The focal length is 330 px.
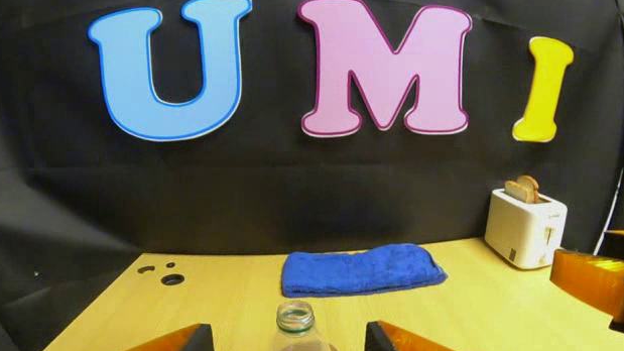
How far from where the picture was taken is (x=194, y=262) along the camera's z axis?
74.0 cm

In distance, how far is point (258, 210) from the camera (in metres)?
0.700

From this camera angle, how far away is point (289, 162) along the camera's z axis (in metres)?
0.661

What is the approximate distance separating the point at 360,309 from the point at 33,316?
79.8 cm

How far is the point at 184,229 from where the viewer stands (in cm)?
70.5

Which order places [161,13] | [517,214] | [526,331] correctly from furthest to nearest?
1. [517,214]
2. [161,13]
3. [526,331]

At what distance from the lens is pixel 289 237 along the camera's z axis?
73.0cm

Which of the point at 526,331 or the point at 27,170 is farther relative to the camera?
the point at 27,170

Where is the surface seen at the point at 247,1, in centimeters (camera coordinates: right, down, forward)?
(-11.7, -37.7, 52.3)

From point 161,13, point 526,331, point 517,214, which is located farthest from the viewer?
point 517,214

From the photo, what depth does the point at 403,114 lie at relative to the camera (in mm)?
639

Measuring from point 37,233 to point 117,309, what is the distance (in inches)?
12.83

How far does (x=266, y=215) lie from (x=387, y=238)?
298 mm

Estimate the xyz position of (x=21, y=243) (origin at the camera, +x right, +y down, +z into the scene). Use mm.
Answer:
(-721, 190, 542)

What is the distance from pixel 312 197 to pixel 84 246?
0.598 meters

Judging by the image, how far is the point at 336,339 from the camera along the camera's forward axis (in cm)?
47.1

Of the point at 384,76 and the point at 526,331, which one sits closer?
the point at 526,331

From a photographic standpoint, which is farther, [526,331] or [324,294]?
[324,294]

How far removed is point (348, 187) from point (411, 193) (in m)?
0.154

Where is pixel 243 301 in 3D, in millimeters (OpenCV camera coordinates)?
(-134, 283, 586)

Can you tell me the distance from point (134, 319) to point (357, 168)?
1.894ft

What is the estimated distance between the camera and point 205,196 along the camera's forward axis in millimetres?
676

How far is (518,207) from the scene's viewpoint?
0.631 meters
